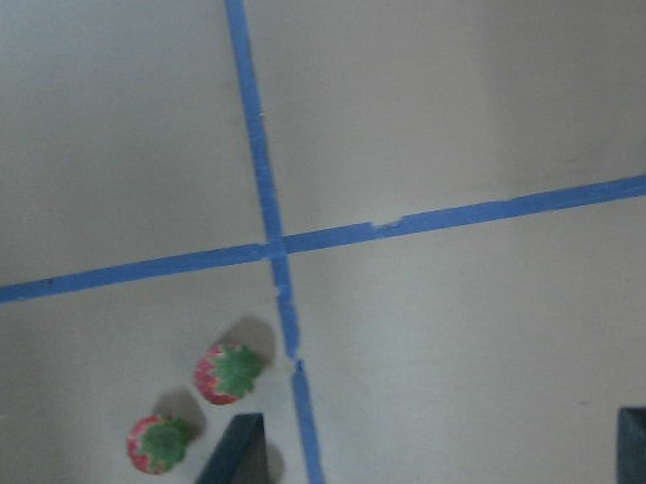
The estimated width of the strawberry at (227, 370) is 33 millimetres.
